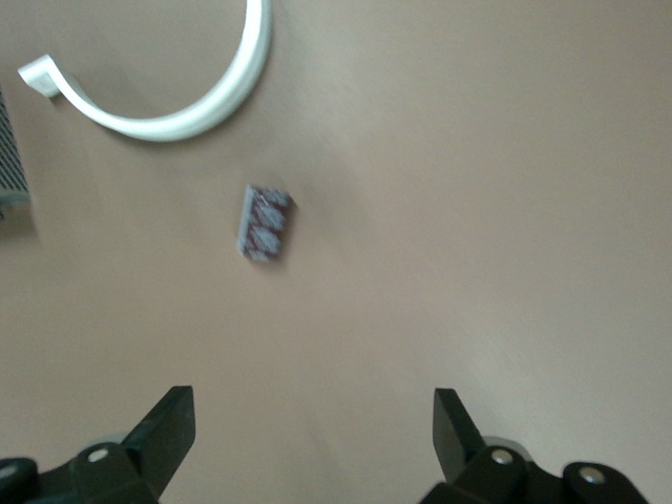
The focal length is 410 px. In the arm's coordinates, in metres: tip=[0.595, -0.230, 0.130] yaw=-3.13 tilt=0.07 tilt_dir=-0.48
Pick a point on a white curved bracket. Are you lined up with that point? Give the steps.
White curved bracket: at (40, 74)
Where the gripper would land: (336, 331)
Gap right in the picture ≈ -0.199 m
Gap up in the picture ≈ 0.185 m
Picture right, in the arm's axes = (cos(yaw), sin(yaw)) = (cos(-3.13), sin(-3.13)) = (-1.000, -0.012)
Picture up, in the arm's axes = (-sin(yaw), cos(yaw)) = (0.012, -1.000)
Move = gap right * picture right + gap up * picture up = -0.199 * (-1.000, -0.012) + 0.185 * (0.012, -1.000) = (0.201, -0.183) m
Target = tip + move = (0.595, -0.230) + (0.201, -0.183) = (0.796, -0.413) m
Distance to move = sqrt(0.201^2 + (-0.183)^2) = 0.272 m
Lined up (within 0.02 m)? 0.272 >= 0.02, so no
